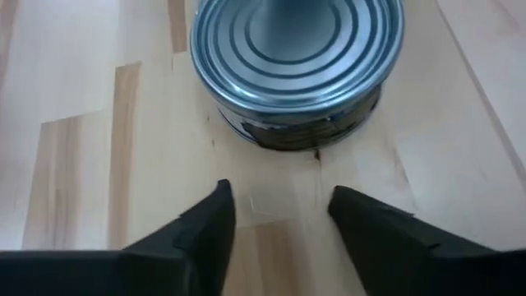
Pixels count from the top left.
**Question:** Does the hand's line of travel pass the silver-lidded tin at (294, 57) at a distance of 2 cm or less?
A) Yes B) No
**Answer:** B

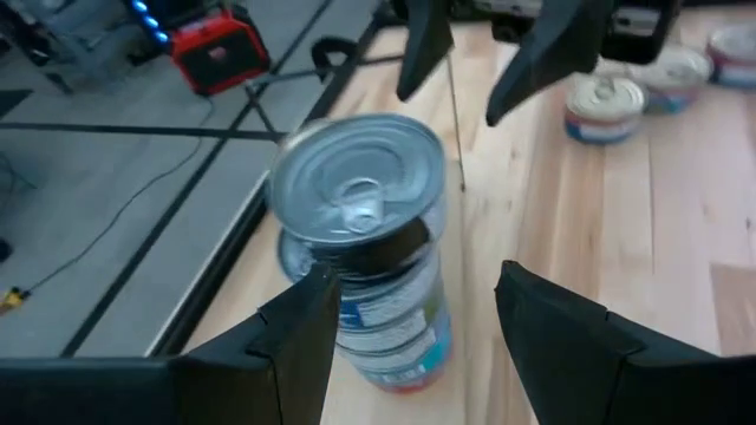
**Question:** Does the hand's line of travel pass the lid at (356, 182) at a distance of 1 cm or less?
A) Yes B) No
**Answer:** B

